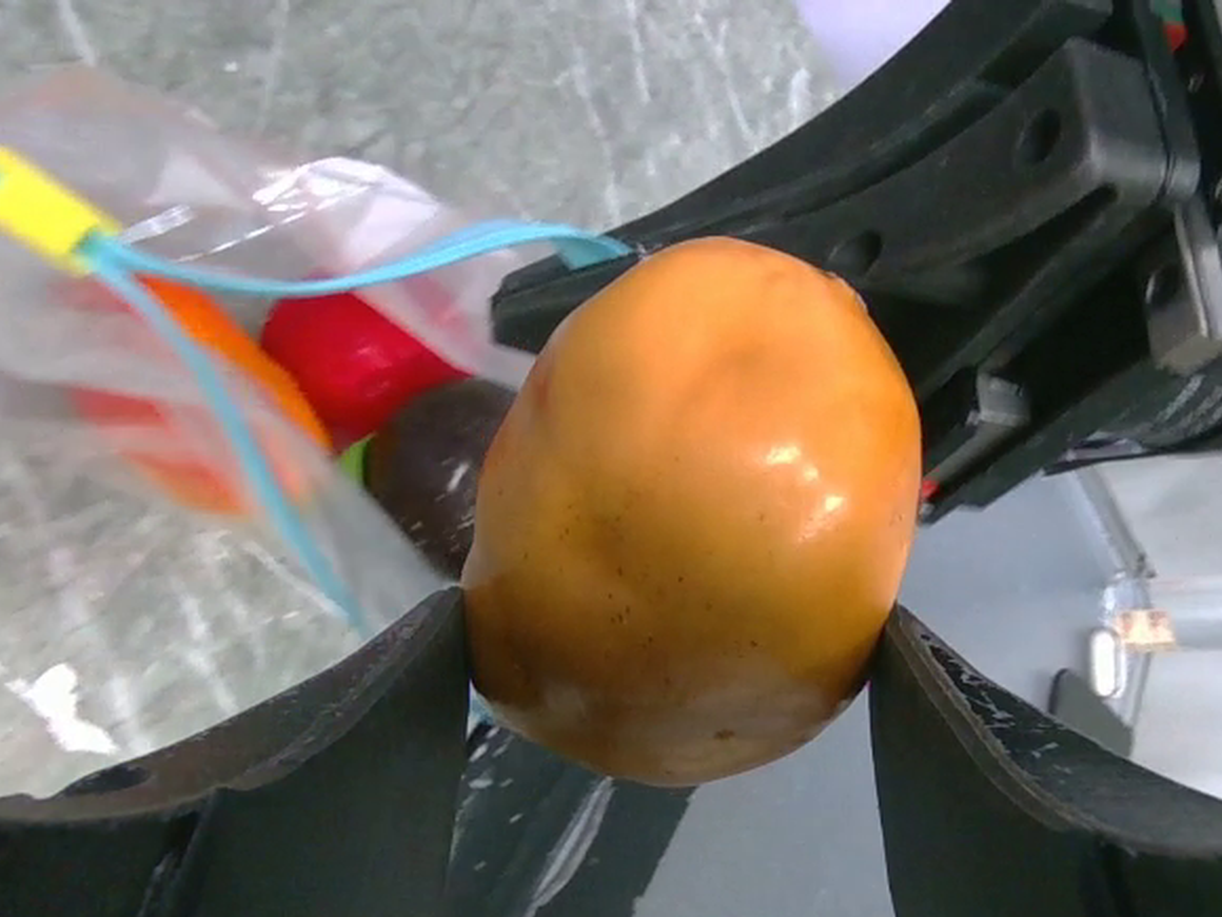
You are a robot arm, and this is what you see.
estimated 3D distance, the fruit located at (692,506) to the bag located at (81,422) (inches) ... 11.1
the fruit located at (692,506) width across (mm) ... 61
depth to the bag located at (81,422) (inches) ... 11.8
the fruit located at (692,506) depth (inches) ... 4.4
